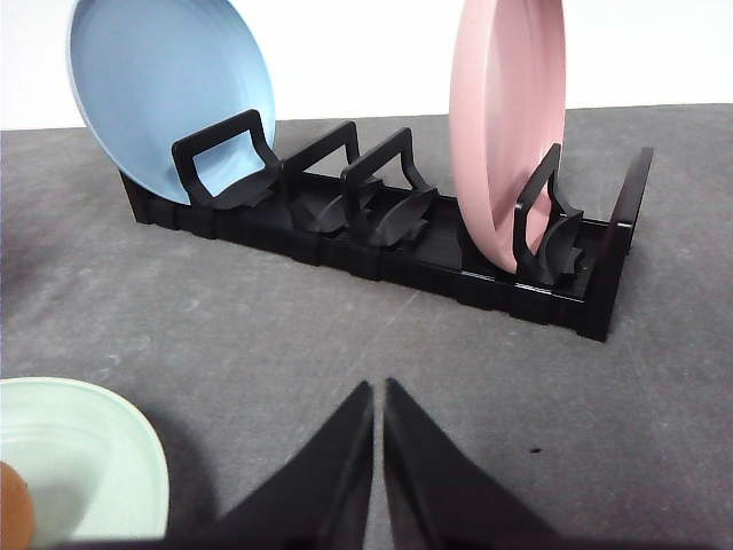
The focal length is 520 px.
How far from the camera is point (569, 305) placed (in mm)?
312

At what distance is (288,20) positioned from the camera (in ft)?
2.12

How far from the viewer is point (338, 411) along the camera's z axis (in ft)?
0.35

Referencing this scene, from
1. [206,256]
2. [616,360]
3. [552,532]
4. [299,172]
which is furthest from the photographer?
[206,256]

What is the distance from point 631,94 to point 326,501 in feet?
2.41

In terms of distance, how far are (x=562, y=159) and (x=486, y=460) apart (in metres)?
0.39

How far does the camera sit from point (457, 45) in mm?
250

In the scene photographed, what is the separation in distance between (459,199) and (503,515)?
0.22 m

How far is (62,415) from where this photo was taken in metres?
0.26

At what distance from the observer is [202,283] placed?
0.38m

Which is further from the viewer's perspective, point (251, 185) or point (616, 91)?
point (616, 91)

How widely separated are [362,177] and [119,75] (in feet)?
0.71

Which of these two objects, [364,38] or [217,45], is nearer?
[217,45]

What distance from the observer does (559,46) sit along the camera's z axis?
0.38 meters

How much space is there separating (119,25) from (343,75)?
320 millimetres

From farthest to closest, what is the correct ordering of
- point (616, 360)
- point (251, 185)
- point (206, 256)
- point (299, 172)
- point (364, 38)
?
point (364, 38) > point (251, 185) > point (206, 256) > point (299, 172) > point (616, 360)

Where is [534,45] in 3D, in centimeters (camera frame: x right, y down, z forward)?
(11.2, -16.2, 37.0)

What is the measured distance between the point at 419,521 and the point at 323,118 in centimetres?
68.5

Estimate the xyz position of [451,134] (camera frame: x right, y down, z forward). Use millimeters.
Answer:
(38, -70, 261)

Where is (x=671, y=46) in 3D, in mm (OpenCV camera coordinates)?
(361, -278, 636)

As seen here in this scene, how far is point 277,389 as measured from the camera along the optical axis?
0.947 ft

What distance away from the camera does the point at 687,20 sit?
61.8 centimetres

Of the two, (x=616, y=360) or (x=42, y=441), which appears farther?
(x=616, y=360)
